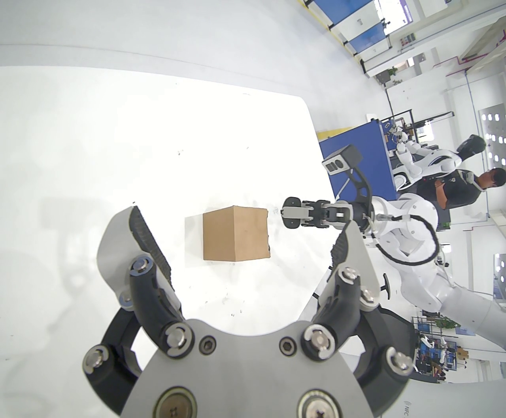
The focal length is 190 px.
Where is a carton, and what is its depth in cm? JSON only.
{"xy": [235, 232], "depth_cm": 27.8}
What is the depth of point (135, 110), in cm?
26.9
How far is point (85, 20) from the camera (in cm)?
81.0
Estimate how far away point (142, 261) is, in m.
0.079
